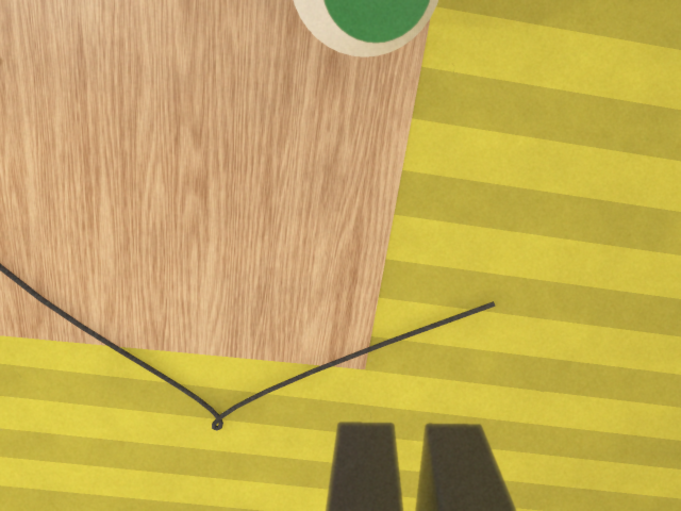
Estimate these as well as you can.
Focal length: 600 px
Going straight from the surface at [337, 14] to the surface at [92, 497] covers 445 millimeters.
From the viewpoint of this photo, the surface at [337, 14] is 164 millimeters away.
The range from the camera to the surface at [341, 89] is 332 millimeters.
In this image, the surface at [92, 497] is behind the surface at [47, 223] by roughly 108 millimeters.
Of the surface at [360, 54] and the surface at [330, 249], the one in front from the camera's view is the surface at [360, 54].
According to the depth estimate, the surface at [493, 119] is 343 millimeters from the camera.
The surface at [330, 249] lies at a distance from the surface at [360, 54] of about 177 millimeters.
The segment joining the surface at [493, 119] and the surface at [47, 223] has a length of 272 millimeters.
